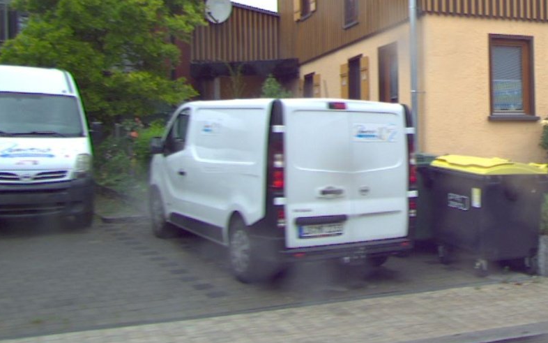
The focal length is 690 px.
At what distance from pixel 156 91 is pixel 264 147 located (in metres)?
9.46

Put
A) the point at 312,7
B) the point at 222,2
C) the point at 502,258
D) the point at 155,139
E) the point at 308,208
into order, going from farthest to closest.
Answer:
the point at 222,2
the point at 312,7
the point at 155,139
the point at 502,258
the point at 308,208

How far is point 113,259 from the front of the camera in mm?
8729

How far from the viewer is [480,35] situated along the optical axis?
11.0 metres

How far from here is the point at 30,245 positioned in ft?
32.7

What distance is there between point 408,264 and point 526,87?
4.81 metres

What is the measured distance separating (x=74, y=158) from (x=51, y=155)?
1.26ft

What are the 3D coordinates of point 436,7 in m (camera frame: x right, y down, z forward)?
(2.60, -2.55, 10.76)

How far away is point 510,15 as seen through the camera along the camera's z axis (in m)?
11.2

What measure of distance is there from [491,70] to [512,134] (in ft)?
3.66

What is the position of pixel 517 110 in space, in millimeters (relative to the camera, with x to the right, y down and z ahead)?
(4195, -1015, 11354)

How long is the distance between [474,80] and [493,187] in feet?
12.7

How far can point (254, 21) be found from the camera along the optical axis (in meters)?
19.4

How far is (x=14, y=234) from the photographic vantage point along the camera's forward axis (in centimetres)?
1053

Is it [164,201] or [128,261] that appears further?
[164,201]

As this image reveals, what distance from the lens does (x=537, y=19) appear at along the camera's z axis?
11.3 m

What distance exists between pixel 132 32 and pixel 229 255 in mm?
9297

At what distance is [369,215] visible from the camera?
295 inches

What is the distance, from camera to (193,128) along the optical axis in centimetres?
899

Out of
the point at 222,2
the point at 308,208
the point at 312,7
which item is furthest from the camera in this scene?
the point at 222,2

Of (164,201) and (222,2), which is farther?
(222,2)

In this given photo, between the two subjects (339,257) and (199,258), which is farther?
(199,258)

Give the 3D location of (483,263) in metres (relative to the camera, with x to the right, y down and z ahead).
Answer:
(2.50, 1.07, 8.00)
